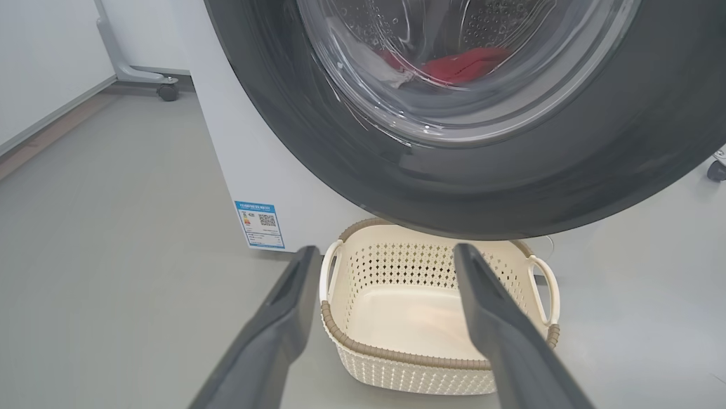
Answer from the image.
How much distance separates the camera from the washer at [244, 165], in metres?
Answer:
0.510 m
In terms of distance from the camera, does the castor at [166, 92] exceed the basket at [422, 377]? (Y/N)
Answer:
Y
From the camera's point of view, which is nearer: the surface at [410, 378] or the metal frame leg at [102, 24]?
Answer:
the surface at [410, 378]
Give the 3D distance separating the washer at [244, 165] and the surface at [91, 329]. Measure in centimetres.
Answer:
30.8 cm
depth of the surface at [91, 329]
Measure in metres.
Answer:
0.474 m
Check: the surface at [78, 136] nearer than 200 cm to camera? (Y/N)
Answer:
Y
